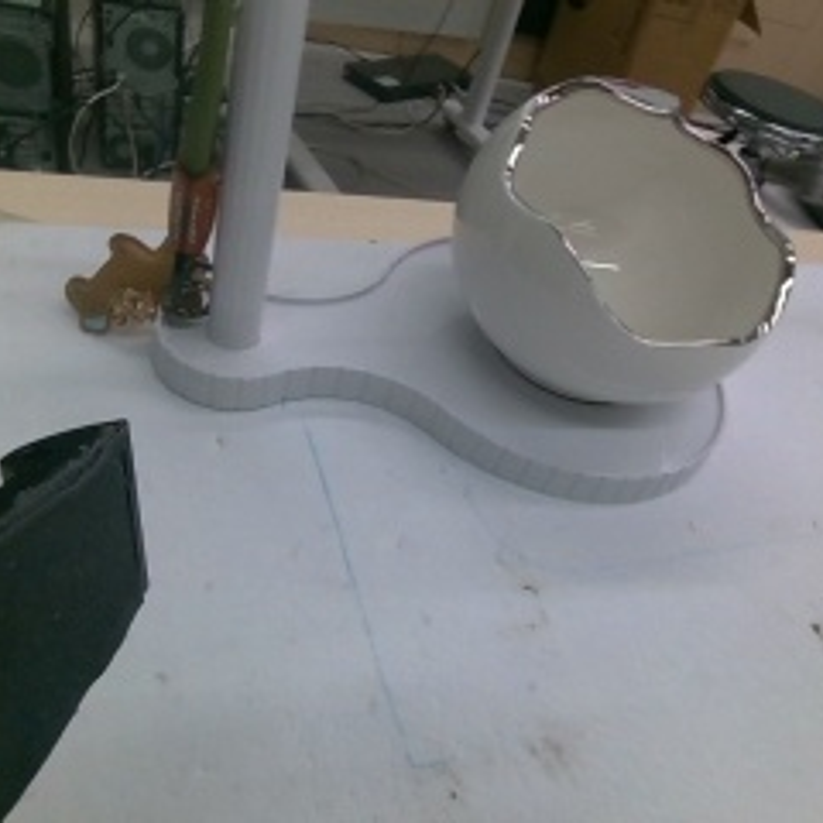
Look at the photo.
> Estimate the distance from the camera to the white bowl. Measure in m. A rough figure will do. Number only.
0.34
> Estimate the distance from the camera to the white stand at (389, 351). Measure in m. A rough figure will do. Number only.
0.31
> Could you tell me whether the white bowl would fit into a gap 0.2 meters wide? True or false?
True
